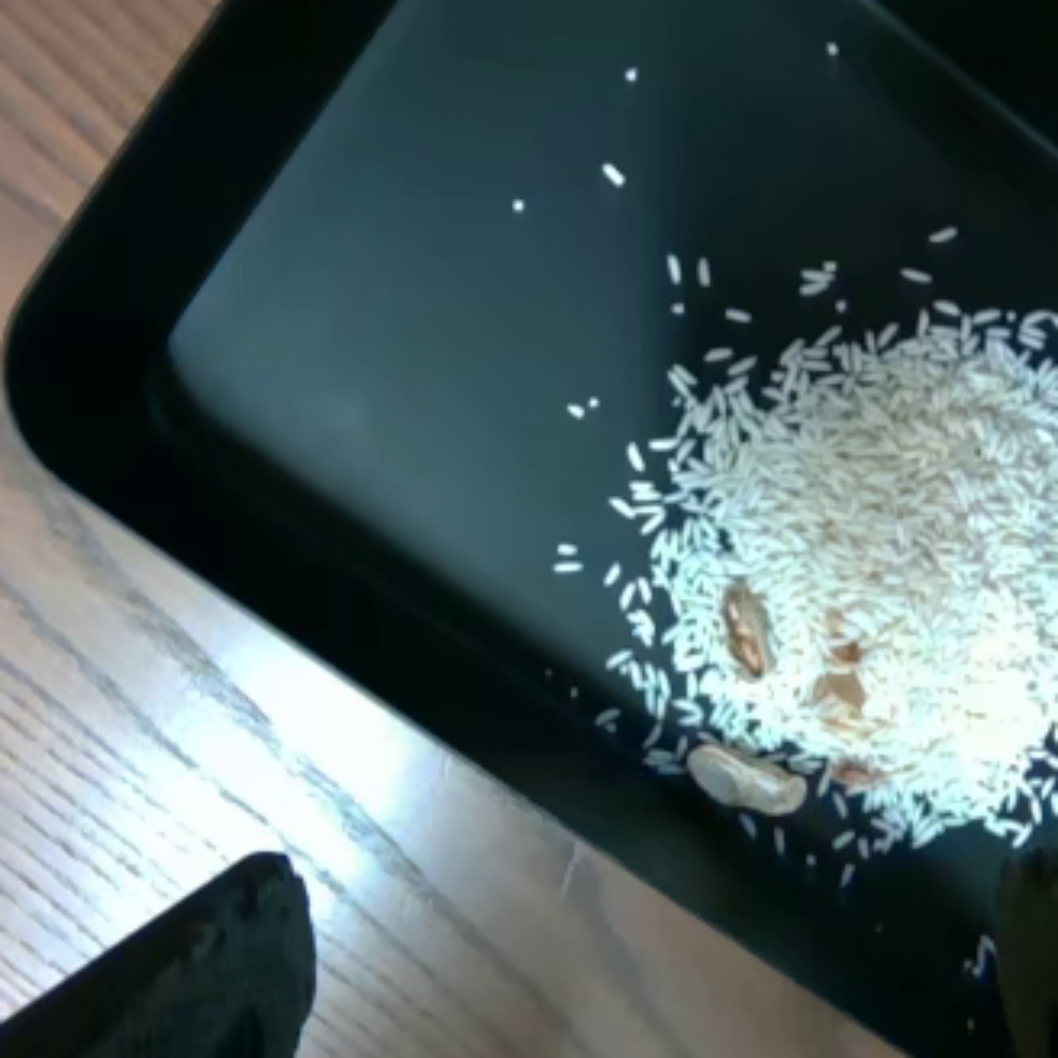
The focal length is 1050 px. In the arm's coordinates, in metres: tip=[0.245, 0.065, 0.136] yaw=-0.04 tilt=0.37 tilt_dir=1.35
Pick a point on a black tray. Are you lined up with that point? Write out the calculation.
Black tray: at (311, 340)
Going straight down, the gripper lands at: (596, 623)
Gap right in the image ≈ -0.063 m
Gap up in the image ≈ 0.063 m
Image right, in the arm's axes = (cos(yaw), sin(yaw)) = (cos(-0.04), sin(-0.04)) = (0.999, -0.040)
Image up, in the arm's axes = (-sin(yaw), cos(yaw)) = (0.040, 0.999)
Move = gap right × image right + gap up × image up = -0.063 × (0.999, -0.040) + 0.063 × (0.040, 0.999) = (-0.060, 0.065) m
Target = tip + move = (0.245, 0.065) + (-0.060, 0.065) = (0.185, 0.130) m
Distance to move = √((-0.060)² + 0.065²) = 0.088 m
Lined up (within 0.02 m)? 0.088 ≥ 0.02, so no
